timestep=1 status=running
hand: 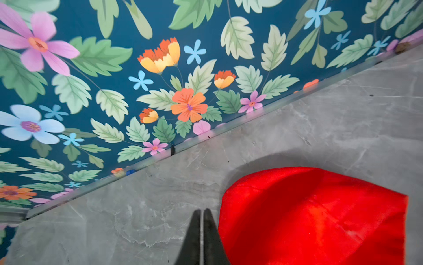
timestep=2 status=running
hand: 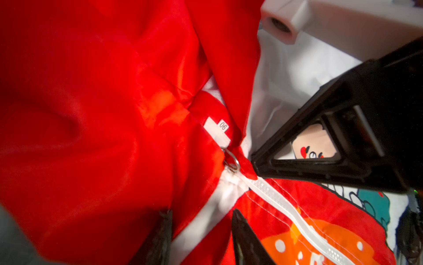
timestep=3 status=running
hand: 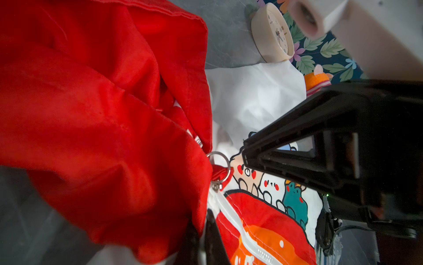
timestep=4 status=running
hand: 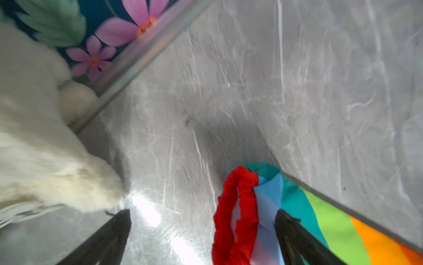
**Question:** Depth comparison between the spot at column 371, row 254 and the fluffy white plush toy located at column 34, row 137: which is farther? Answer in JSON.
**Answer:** {"value": "spot at column 371, row 254"}

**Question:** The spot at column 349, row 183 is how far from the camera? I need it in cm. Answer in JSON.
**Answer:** {"value_cm": 17.7}

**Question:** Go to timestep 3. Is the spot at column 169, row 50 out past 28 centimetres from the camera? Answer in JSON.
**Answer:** {"value": false}

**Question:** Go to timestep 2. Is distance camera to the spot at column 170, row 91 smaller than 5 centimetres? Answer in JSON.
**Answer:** {"value": false}

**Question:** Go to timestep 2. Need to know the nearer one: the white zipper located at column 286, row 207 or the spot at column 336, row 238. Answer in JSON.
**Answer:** {"value": "white zipper located at column 286, row 207"}

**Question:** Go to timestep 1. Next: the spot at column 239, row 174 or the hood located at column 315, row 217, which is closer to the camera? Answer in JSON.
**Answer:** {"value": "hood located at column 315, row 217"}

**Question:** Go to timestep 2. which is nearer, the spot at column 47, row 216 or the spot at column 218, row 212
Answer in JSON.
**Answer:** {"value": "spot at column 47, row 216"}

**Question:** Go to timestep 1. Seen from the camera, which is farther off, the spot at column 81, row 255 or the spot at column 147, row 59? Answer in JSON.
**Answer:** {"value": "spot at column 81, row 255"}

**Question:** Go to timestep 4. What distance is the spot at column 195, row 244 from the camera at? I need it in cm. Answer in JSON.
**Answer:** {"value_cm": 16.6}

